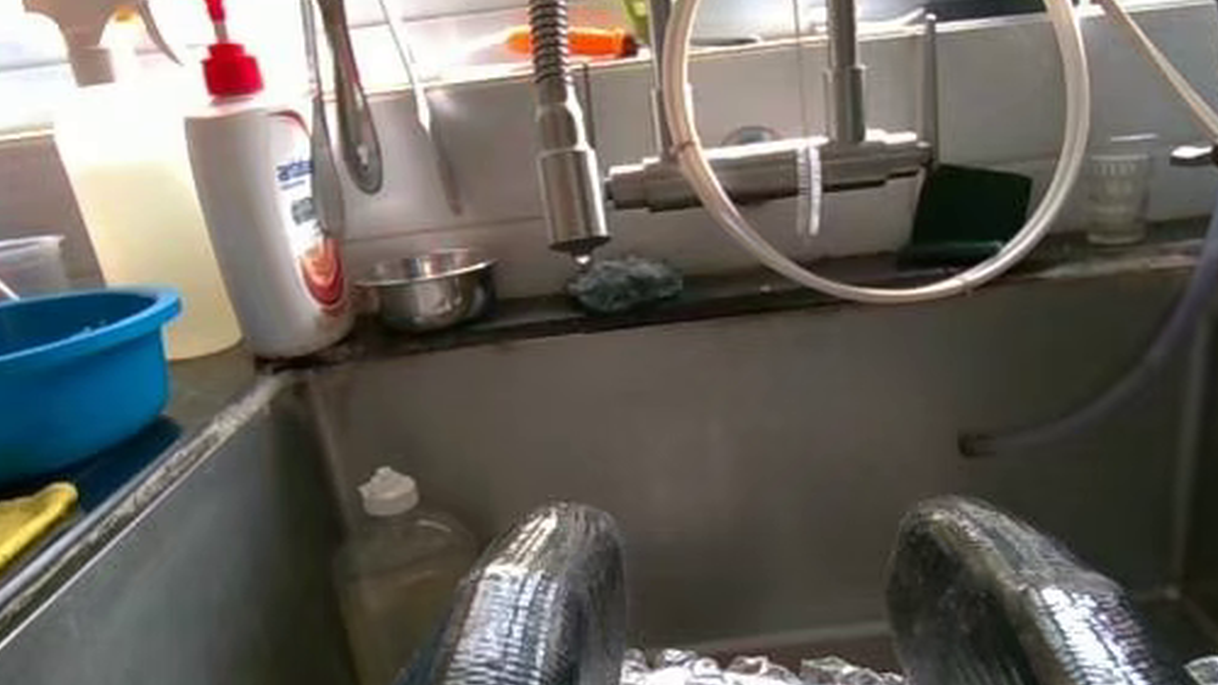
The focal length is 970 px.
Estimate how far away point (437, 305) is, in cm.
54.4
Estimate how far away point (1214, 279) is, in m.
0.538
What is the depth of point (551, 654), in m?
0.067
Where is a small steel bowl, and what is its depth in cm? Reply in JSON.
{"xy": [444, 288], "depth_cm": 54.3}
